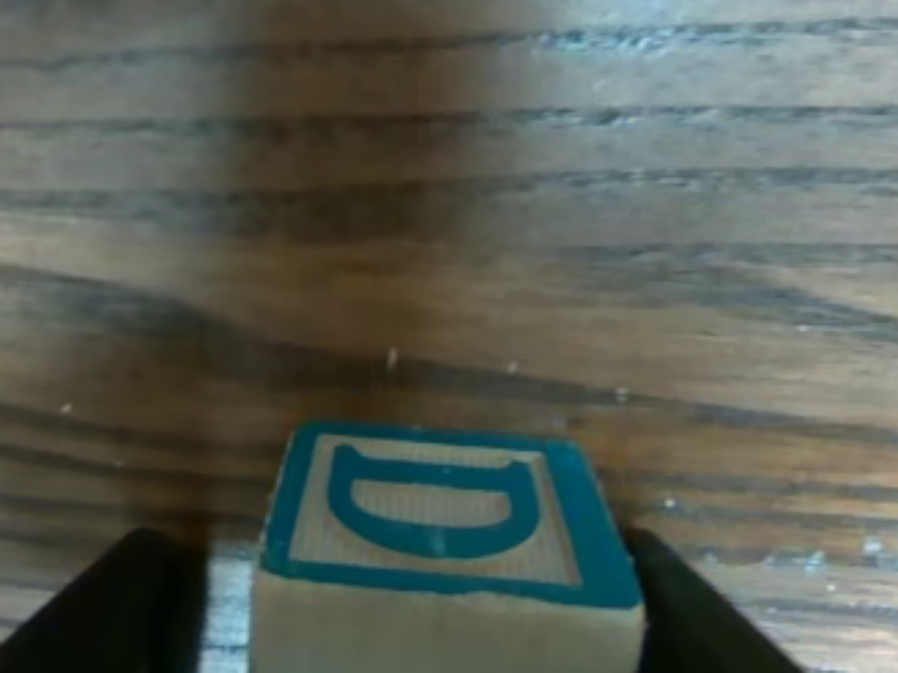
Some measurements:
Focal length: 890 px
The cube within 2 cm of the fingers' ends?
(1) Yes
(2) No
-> (2) No
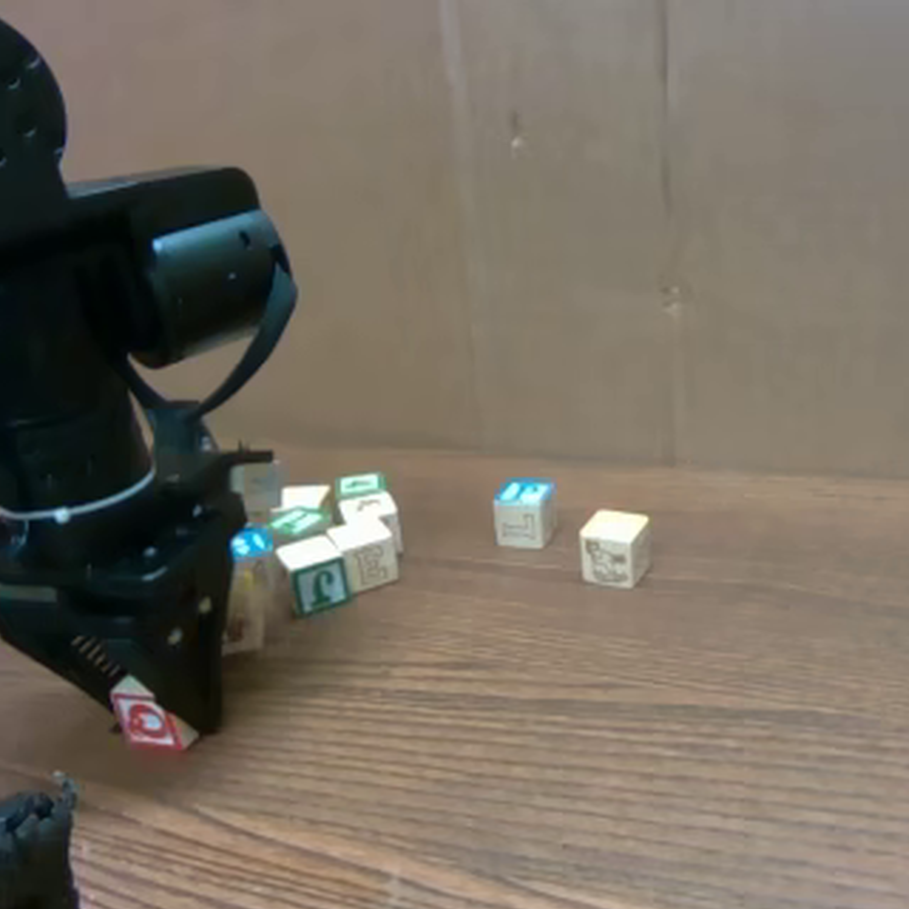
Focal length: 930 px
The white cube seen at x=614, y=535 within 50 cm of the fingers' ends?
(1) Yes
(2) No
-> (1) Yes
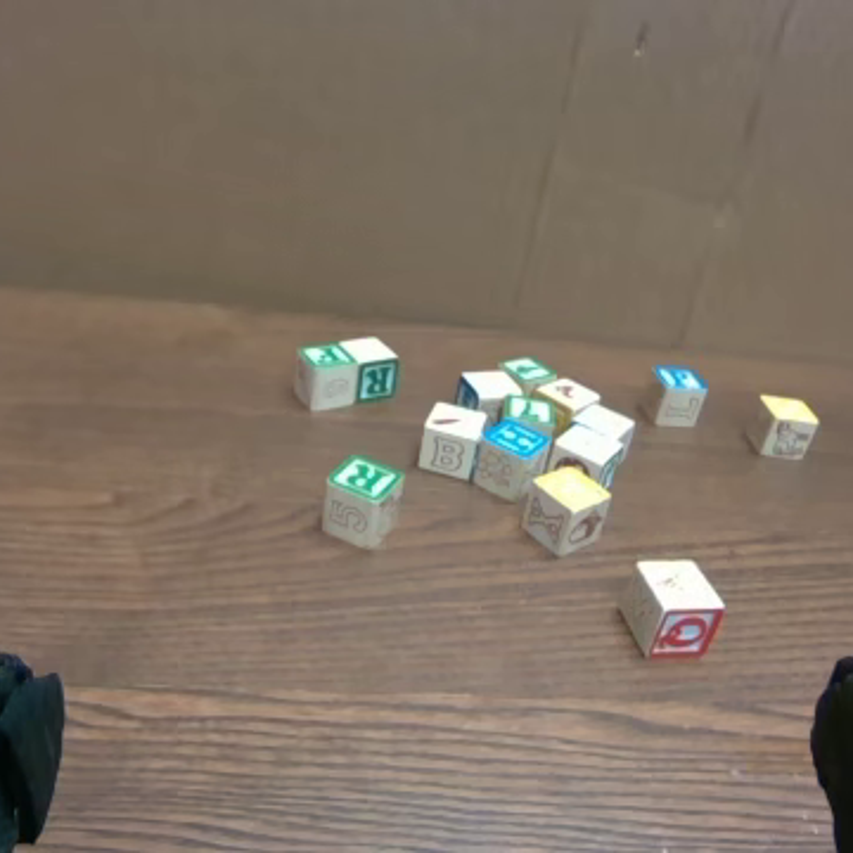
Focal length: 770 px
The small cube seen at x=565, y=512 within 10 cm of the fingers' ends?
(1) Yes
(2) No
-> (2) No
